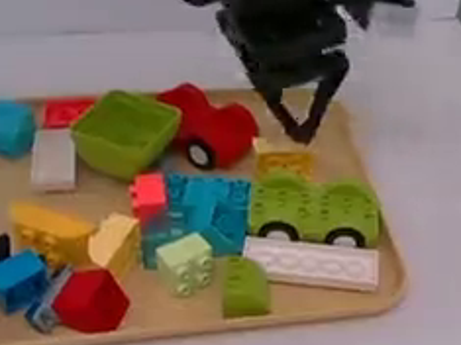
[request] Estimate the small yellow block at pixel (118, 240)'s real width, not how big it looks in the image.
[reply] 3.4 cm
